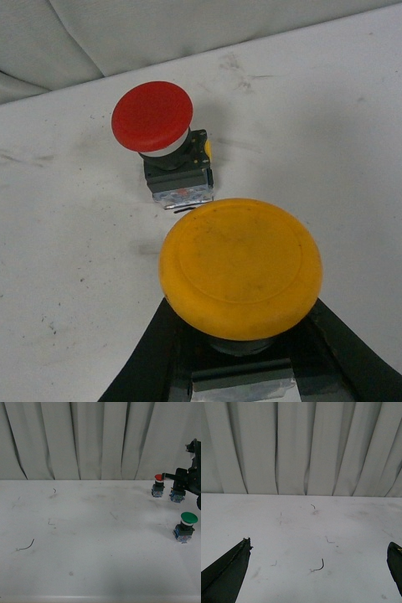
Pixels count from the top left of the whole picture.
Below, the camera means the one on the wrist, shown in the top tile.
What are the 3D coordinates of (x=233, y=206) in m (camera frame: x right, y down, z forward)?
(0.008, 0.001, 0.081)

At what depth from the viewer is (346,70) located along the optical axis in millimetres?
232

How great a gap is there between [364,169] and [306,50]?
10.5cm

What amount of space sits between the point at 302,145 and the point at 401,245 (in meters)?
0.080

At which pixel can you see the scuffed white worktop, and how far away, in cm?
(27, 252), 21.8 cm

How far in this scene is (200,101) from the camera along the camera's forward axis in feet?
0.795

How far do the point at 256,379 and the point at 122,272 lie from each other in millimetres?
134

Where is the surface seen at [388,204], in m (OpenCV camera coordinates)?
(0.105, 0.002, 0.188)

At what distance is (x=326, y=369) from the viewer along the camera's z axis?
6.2 cm

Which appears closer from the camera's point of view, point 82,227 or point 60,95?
point 82,227

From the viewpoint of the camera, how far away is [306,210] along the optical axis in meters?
0.195

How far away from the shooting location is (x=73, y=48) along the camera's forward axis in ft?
0.771

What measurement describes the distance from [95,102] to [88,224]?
0.104m

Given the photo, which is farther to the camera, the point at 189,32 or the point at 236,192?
the point at 189,32

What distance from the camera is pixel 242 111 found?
232mm

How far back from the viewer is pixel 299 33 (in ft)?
0.829

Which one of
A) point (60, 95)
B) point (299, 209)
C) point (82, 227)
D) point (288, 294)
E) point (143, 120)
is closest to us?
point (288, 294)

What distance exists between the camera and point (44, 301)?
0.201 metres
